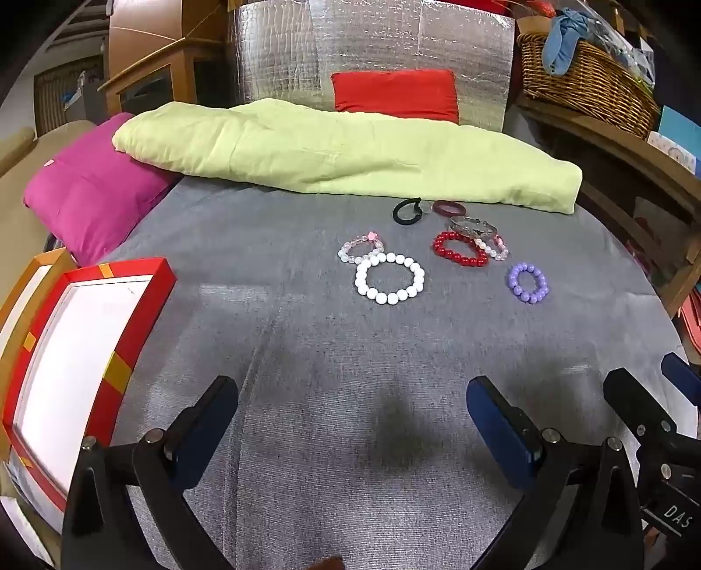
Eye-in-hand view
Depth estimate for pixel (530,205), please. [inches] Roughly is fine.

15 inches

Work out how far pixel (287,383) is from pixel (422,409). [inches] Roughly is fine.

4 inches

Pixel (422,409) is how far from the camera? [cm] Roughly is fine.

16 centimetres

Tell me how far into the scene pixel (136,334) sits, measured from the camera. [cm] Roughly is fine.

18 centimetres

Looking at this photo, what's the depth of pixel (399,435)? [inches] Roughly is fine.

6 inches

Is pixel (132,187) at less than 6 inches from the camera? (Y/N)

N

